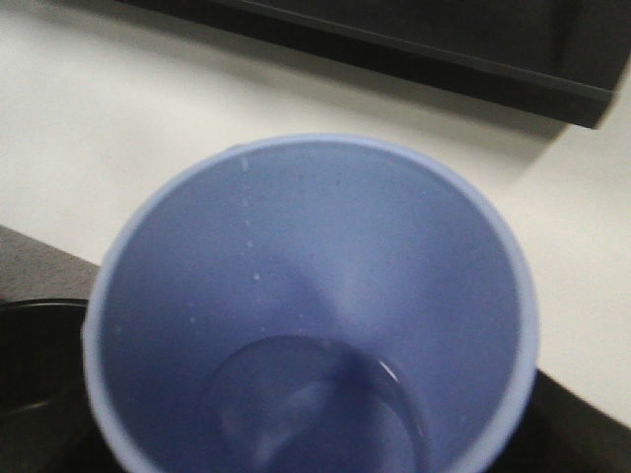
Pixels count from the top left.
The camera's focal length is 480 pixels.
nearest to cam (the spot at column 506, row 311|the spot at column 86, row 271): the spot at column 506, row 311
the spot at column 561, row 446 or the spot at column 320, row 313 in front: the spot at column 561, row 446
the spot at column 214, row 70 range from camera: 17in
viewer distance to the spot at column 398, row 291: 5in
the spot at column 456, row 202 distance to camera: 5in
